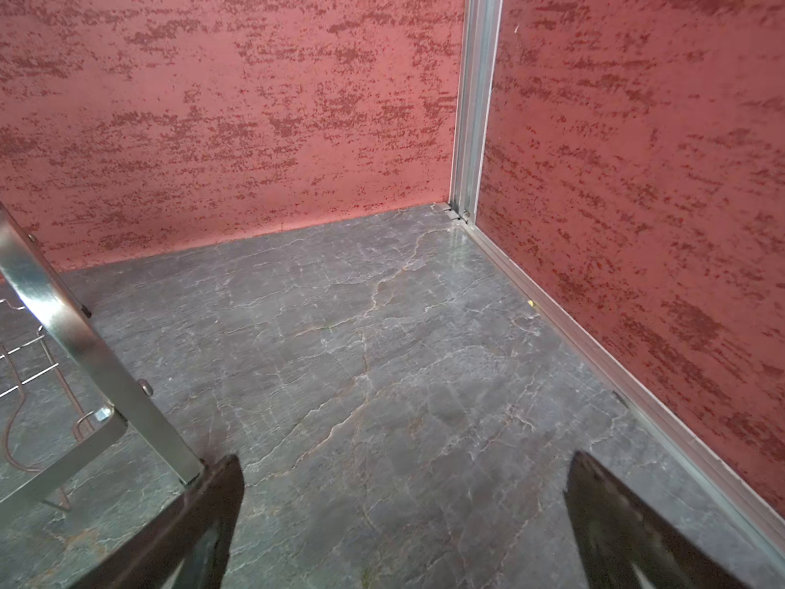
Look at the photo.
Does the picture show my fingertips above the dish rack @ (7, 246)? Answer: no
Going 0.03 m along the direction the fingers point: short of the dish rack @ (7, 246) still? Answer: yes
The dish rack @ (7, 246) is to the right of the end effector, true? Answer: no
